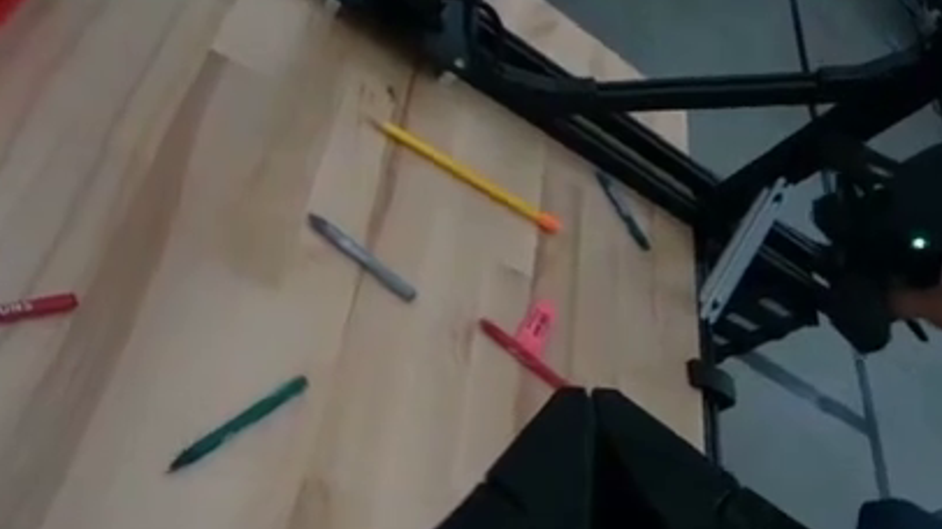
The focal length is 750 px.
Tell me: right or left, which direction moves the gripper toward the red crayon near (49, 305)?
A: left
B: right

A

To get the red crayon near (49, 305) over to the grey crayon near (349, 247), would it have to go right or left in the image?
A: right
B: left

A

